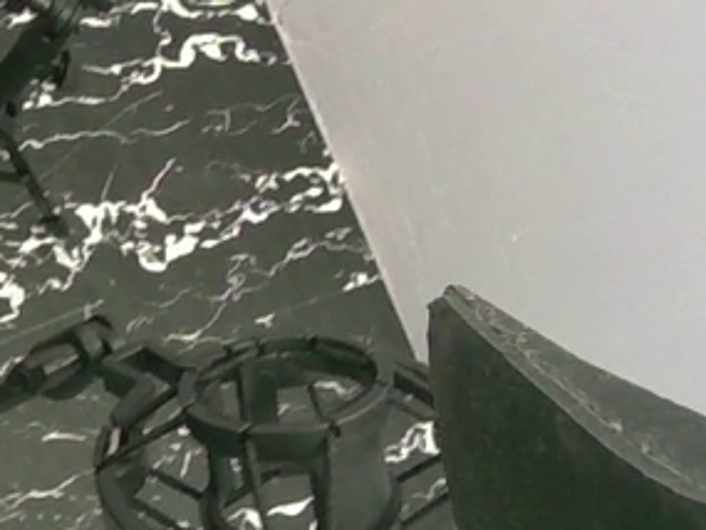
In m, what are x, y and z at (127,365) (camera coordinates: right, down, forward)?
(-0.065, 0.029, 0.278)

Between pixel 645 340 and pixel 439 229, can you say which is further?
pixel 439 229

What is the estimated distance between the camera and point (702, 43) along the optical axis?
0.615m

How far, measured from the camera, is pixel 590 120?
67.3cm

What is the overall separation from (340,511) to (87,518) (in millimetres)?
403

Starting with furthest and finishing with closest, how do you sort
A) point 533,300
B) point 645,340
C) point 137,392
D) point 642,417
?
point 533,300
point 645,340
point 137,392
point 642,417

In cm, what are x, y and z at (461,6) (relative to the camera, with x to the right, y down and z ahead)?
(7.8, -18.8, 71.3)

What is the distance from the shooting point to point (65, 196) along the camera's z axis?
63.6cm

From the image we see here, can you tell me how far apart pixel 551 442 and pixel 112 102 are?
62.9 centimetres

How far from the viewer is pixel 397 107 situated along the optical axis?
2.528ft

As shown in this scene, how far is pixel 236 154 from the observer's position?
749 millimetres

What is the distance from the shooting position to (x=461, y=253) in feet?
2.510

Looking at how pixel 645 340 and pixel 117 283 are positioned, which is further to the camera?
pixel 645 340

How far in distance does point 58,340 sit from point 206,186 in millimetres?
430

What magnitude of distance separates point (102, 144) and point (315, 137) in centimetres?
20.4

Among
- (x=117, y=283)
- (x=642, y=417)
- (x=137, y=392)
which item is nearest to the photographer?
(x=642, y=417)

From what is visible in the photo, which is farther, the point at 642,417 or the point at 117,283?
the point at 117,283

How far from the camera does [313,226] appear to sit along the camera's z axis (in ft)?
2.554

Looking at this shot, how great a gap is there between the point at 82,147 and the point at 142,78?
85mm

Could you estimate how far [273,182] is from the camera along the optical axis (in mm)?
765

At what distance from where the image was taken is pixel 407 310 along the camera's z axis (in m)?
0.810

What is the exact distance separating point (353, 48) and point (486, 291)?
0.716 ft

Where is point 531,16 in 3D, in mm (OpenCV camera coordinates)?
(121, -171, 681)
